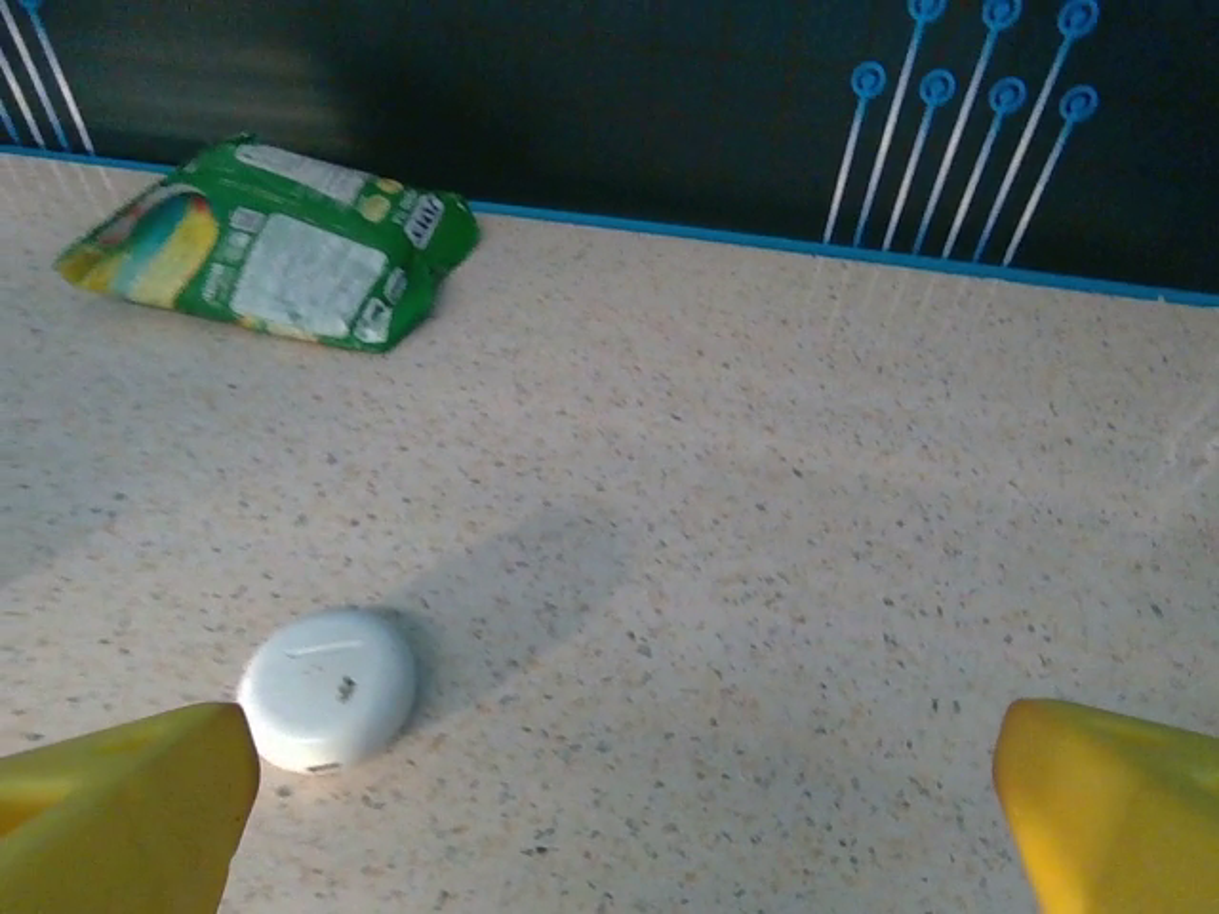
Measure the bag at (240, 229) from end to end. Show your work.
Actual size: about 15.7 cm
Edge pixels: (128, 204), (443, 277)
Size in the image = sqrt((443 - 128)^2 + (277 - 204)^2) = 323 px
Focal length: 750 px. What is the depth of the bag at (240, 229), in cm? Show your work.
Distance from the camera = focal length * actual size / size in the image = 750 * 15.7 / 323 = 36.5 cm
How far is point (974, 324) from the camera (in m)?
0.39
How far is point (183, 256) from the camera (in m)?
0.35
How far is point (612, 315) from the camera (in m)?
0.38
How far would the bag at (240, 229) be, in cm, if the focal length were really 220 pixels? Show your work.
Distance from the camera = focal length * actual size / size in the image = 220 * 15.7 / 323 = 10.7 cm
